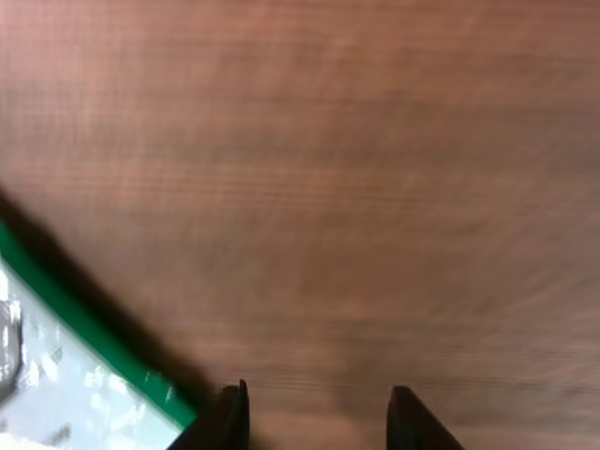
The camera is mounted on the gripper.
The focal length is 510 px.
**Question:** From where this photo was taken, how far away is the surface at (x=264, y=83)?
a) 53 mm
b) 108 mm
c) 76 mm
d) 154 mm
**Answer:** b

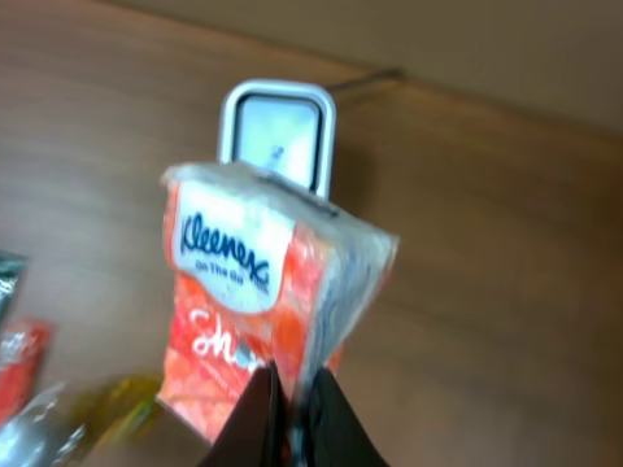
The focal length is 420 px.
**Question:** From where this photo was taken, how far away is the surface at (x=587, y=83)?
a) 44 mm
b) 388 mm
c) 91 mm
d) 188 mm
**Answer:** b

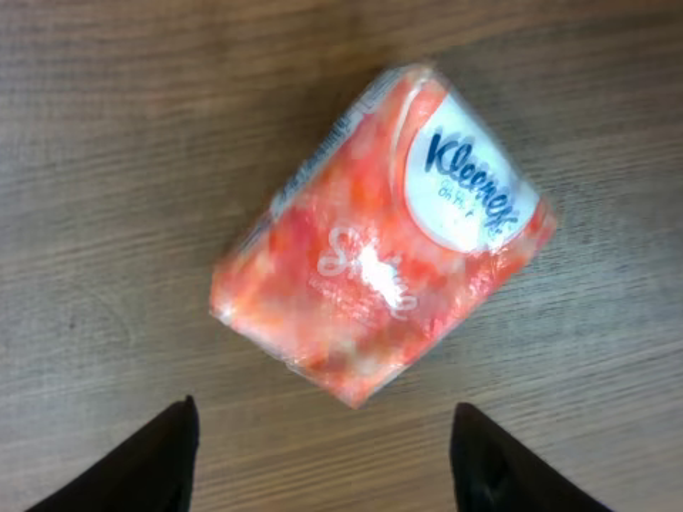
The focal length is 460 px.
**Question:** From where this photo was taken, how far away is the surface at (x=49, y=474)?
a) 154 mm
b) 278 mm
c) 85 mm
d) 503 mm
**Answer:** a

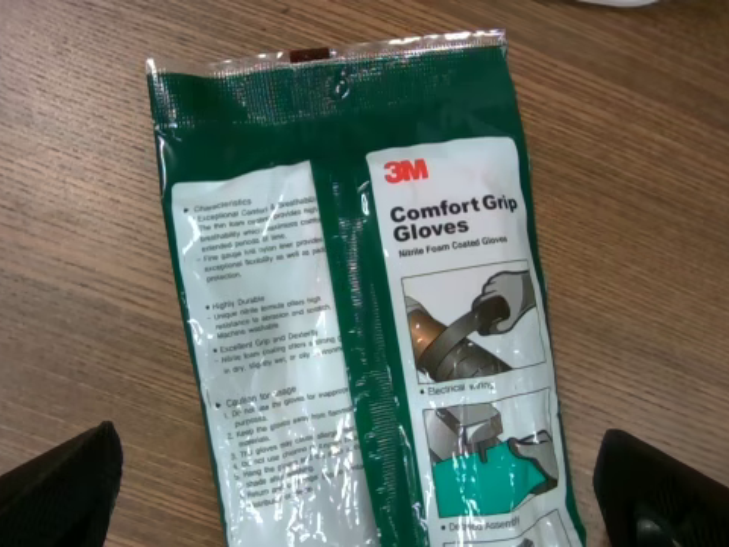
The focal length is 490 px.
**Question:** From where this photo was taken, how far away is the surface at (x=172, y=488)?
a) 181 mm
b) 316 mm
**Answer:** a

